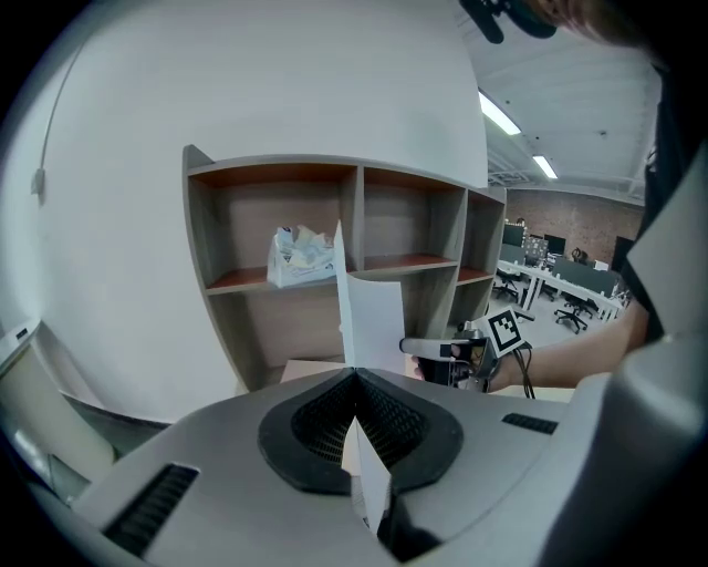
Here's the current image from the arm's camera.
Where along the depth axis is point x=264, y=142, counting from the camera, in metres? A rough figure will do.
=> 0.30 m
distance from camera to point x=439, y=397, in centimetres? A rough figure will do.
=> 6 cm
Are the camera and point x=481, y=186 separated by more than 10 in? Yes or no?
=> Yes
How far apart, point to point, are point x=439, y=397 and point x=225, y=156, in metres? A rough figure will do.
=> 0.54 m
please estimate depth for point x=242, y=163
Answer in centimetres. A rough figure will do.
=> 21 cm
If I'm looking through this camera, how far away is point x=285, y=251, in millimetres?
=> 269 mm
